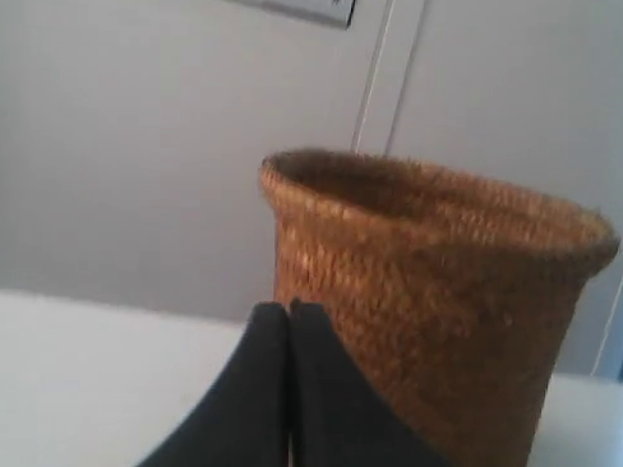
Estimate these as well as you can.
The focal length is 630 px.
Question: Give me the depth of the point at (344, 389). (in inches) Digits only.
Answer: 3.4

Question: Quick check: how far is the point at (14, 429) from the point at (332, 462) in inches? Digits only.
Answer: 17.5

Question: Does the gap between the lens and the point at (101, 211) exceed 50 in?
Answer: no

